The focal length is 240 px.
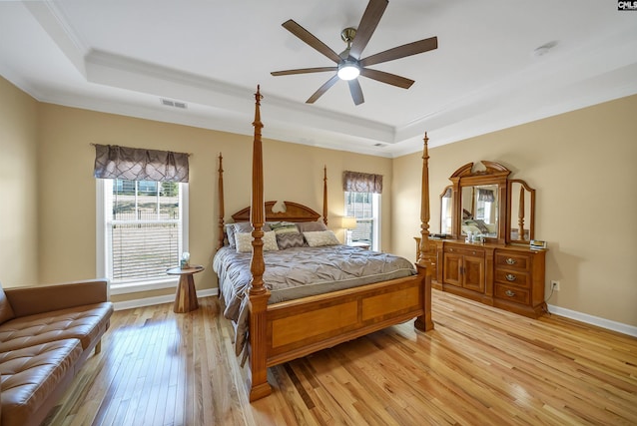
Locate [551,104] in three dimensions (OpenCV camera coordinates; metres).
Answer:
(2.90, -1.35, 3.05)

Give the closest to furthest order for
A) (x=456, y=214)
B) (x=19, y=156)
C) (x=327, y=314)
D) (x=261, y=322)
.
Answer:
1. (x=261, y=322)
2. (x=327, y=314)
3. (x=19, y=156)
4. (x=456, y=214)

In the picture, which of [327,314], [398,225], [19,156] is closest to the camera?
[327,314]

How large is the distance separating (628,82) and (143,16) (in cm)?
467

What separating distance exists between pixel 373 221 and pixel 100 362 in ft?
15.4

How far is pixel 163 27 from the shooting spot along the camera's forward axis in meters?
2.11

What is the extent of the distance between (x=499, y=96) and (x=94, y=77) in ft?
15.1

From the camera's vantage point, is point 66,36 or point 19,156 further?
point 19,156

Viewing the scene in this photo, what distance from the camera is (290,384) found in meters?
1.88

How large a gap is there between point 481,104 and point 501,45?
1.08 metres

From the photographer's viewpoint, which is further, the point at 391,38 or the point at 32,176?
the point at 32,176

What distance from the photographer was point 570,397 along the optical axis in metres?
1.74

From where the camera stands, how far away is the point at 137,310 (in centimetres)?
315

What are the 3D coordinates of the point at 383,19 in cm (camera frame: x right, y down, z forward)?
(53, -158, 201)

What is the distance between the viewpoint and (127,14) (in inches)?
77.4

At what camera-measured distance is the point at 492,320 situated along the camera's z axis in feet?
9.60

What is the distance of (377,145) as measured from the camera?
15.8ft

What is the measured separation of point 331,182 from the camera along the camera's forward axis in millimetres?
4811

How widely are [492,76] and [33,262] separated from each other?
5587 millimetres

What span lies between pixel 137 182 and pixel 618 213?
229 inches

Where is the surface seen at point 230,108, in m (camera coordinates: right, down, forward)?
(-1.15, -1.36, 3.18)

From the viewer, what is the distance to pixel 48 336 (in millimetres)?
1595

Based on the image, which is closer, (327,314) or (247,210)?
(327,314)
